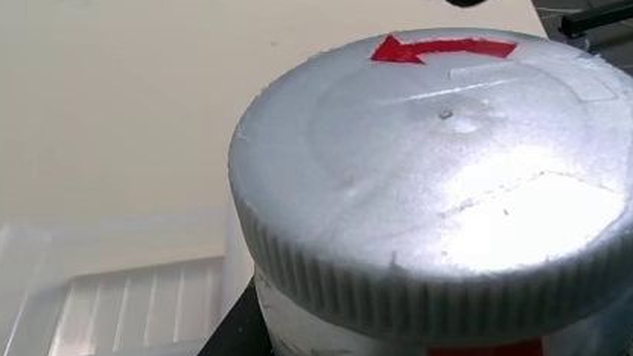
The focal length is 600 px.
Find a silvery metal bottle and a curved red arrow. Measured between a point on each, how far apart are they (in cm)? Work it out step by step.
Silvery metal bottle: pixel (451, 193), depth ≈ 6.8 cm
Curved red arrow: pixel (397, 52), depth ≈ 9.1 cm
Gap in the image plane ≈ 2.4 cm
Depth gap = 9.1 − 6.8 = 2.3 cm
Straight-line distance = √(gap in the image plane² + depth gap²) = √(2.4² + 2.3²) = 3.3 cm
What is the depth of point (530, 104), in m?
0.08
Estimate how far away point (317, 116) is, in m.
0.08
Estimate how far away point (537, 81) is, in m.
0.08
